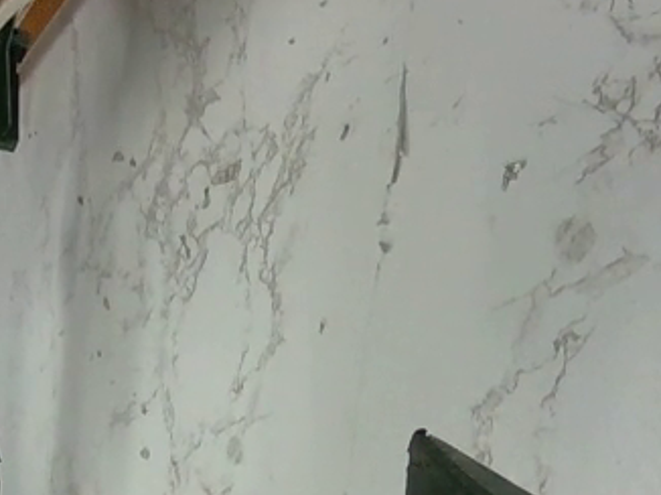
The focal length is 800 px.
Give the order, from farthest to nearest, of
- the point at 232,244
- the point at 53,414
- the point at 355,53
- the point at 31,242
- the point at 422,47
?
the point at 31,242 > the point at 53,414 > the point at 232,244 > the point at 355,53 > the point at 422,47

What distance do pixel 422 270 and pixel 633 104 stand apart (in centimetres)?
8.7

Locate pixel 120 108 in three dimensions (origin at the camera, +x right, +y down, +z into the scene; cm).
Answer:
(-13.1, -8.7, 49.4)

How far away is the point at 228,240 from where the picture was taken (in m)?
0.39

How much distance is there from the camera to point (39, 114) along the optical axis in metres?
0.61

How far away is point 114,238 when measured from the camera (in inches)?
19.16

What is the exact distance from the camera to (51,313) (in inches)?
22.10

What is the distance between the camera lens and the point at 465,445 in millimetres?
269

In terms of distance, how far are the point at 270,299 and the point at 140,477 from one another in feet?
0.52

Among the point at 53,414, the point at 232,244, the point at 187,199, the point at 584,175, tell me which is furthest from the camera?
the point at 53,414

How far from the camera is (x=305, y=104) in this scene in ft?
1.15

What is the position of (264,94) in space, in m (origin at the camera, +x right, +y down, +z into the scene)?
(-0.031, -0.070, 0.376)

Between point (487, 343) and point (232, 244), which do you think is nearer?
point (487, 343)

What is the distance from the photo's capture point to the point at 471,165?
0.28 m

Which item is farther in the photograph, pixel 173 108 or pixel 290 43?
pixel 173 108

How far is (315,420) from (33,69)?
16.99 inches

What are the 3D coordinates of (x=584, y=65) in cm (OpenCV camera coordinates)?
(7.3, -5.2, 25.2)

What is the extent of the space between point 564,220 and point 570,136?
25 millimetres

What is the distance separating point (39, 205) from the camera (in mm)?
593

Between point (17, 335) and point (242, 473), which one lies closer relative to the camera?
point (242, 473)

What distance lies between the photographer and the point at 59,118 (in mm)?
574

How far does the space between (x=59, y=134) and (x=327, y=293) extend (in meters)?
0.33

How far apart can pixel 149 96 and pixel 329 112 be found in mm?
168
